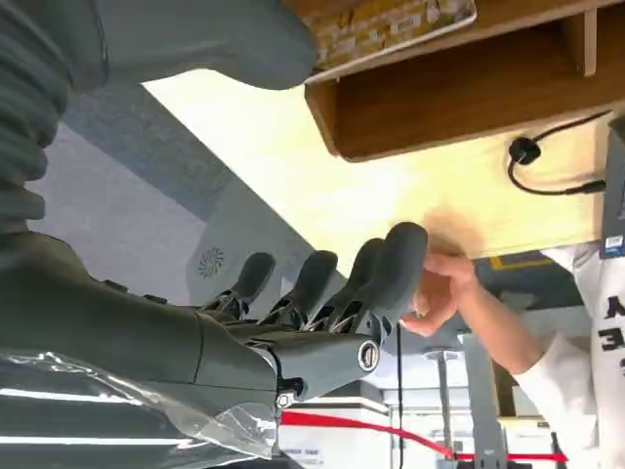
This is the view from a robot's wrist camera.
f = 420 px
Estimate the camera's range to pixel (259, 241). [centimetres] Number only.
122.0
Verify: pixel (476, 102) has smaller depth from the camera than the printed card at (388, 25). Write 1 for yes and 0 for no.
0
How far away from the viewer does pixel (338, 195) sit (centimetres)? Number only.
46.8
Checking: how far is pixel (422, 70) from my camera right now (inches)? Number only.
7.5
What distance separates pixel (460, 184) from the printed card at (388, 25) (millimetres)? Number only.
324
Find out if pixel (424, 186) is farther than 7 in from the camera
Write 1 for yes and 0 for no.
1
